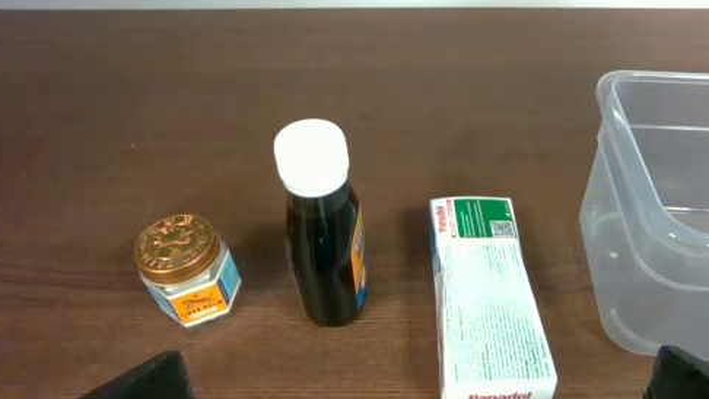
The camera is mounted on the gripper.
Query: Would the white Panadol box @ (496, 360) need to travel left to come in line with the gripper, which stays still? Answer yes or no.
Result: yes
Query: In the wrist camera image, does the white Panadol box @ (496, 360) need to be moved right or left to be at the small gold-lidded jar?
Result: left
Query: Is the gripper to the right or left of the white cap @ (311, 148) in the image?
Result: right
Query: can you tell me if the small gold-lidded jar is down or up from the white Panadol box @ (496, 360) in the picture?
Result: up
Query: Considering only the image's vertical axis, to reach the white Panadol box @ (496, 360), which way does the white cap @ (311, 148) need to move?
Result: down
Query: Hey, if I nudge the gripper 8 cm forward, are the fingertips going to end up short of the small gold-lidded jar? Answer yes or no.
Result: yes
